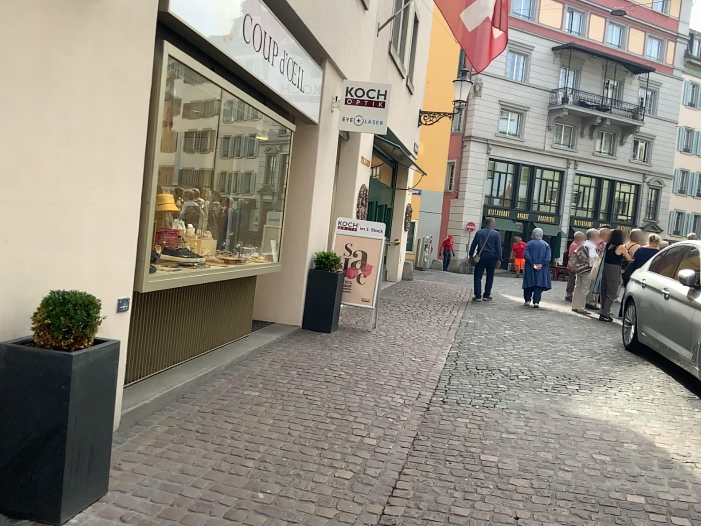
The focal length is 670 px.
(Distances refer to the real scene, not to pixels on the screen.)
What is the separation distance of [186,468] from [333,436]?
1.03 meters

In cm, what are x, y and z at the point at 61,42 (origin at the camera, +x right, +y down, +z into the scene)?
(-125, -96, 290)

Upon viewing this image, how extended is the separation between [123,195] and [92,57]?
744mm

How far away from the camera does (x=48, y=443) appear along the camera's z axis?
2695mm

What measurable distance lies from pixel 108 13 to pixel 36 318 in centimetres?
150

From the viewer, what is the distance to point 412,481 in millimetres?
3540

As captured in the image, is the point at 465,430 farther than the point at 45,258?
Yes

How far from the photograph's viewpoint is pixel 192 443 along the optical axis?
3716mm

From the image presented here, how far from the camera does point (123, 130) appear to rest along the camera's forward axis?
3.48 meters

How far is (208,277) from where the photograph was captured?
15.6 feet

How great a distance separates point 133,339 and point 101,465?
1.46 metres

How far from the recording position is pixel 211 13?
15.1 feet

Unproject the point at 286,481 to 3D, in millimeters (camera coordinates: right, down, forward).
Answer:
(-319, 1095, 3372)

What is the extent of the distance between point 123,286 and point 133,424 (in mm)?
830

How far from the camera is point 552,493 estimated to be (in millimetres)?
3449

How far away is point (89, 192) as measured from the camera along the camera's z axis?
3.24 metres

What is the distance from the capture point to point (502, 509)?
3.24 metres

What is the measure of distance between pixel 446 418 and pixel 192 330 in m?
1.95

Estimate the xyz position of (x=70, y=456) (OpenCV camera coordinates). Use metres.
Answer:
(-1.11, 0.77, 2.69)
